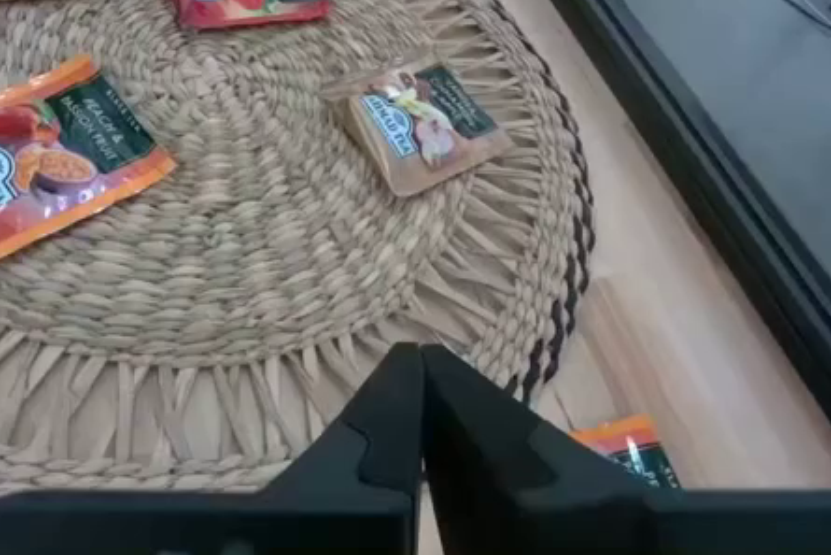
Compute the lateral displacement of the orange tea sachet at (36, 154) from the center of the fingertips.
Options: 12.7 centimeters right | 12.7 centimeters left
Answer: 12.7 centimeters left
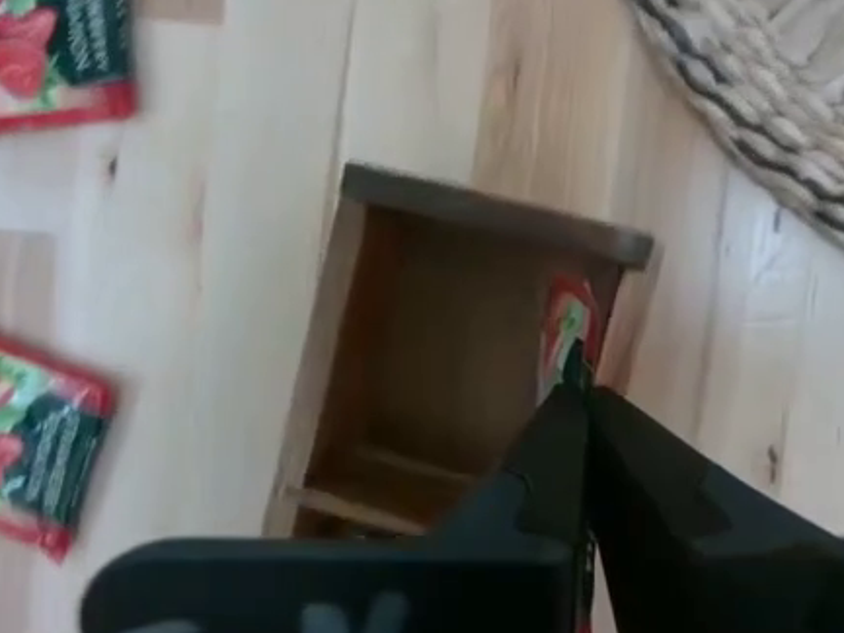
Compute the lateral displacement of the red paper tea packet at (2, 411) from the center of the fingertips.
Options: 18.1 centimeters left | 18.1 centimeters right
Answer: 18.1 centimeters left
